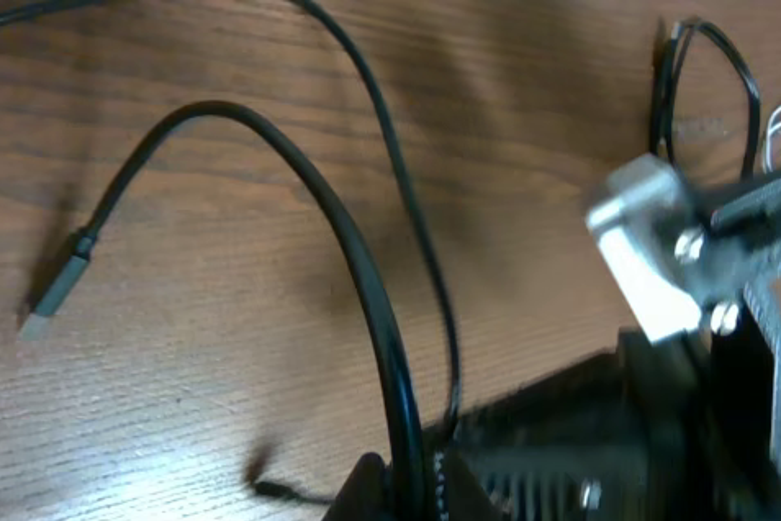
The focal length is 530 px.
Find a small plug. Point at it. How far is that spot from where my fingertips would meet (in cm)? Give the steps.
Where the fingertips would meet: at (408, 484), depth ≈ 9.5 cm
Small plug: at (79, 244), depth ≈ 20.1 cm
Ahead = object depth - fingertip depth = 20.1 - 9.5 = 10.6 cm
Right of the fingertips ≈ -12.6 cm
Down from the fingertips ≈ -5.3 cm
Straight-line distance = √(ahead² + right² + down²) = √(10.6² + (-12.6)² + (-5.3)²) = 17.3 cm
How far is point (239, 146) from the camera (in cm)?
23.3
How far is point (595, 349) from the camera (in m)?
0.373
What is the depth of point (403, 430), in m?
0.089
